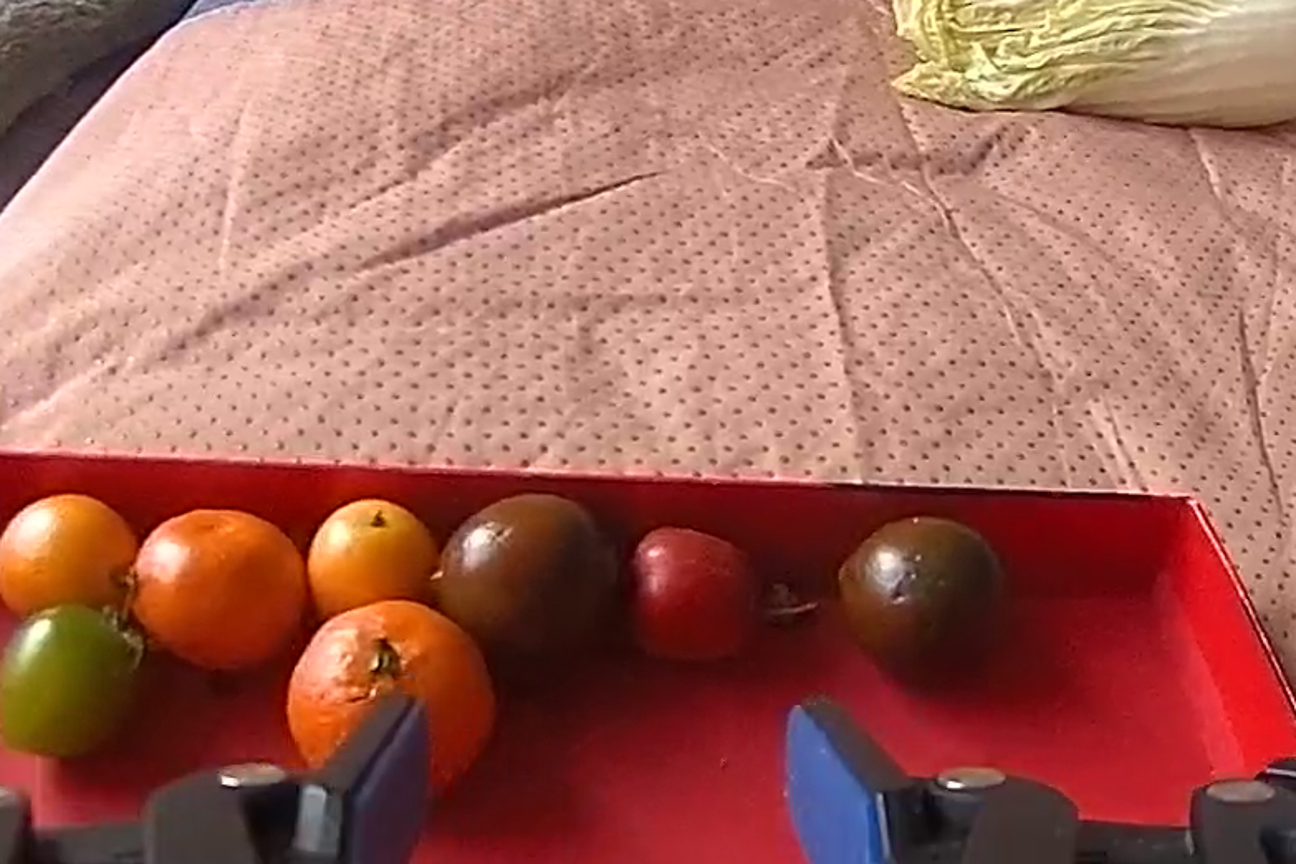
The napa cabbage vs the small red fruit at (692, 593): smaller in real life is the small red fruit.
To place the small red fruit at (692, 593) at the napa cabbage, the robot would have to move it horizontally to the right in the image.
Left/right direction to push the green tomato at (63, 679) to the small red fruit at (692, 593): right.
the small red fruit at (692, 593) is the destination; in depth from the camera, the napa cabbage goes closer
